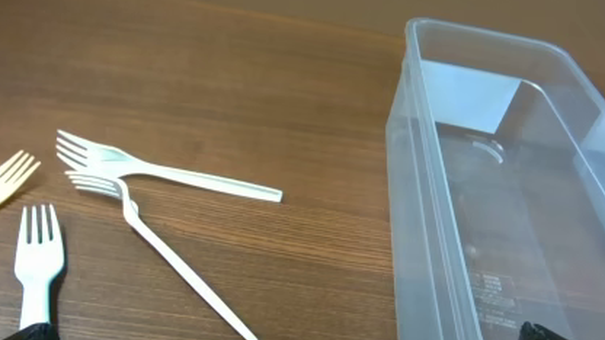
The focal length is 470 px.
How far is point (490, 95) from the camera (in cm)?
40.7
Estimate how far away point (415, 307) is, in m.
0.24
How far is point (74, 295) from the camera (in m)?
0.26
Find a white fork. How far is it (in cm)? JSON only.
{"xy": [38, 253], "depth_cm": 27.3}
